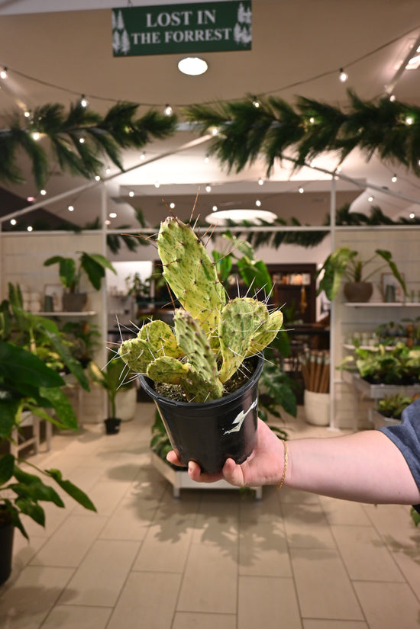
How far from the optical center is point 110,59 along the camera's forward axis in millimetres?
3328

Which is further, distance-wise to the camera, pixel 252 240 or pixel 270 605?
pixel 252 240

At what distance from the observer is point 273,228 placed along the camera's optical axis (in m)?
4.46

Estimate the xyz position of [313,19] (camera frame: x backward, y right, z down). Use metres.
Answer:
(-2.84, 0.68, -1.95)

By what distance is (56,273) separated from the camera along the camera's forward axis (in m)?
4.85

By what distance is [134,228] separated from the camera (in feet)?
15.3

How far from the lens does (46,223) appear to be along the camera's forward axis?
191 inches

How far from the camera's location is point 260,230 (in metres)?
4.48

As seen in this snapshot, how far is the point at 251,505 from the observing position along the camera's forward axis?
9.37 feet

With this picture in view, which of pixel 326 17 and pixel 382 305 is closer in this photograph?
pixel 326 17

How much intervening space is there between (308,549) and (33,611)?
1394mm

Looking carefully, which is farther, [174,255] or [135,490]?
[135,490]

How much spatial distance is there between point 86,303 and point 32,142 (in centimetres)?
246

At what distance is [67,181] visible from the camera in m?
5.33

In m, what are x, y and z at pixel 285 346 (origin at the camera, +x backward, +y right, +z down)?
(-2.59, 0.45, 0.19)

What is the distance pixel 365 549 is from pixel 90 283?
3.65m

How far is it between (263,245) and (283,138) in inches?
80.1

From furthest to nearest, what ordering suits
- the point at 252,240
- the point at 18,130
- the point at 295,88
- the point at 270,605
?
the point at 252,240
the point at 295,88
the point at 18,130
the point at 270,605

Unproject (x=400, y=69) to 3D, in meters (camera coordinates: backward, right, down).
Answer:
(-3.22, 1.43, -1.83)

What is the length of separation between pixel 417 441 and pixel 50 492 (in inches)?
63.0

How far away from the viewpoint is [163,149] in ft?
17.1

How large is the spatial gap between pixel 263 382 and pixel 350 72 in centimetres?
268

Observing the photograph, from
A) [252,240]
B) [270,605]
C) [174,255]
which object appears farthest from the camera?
[252,240]
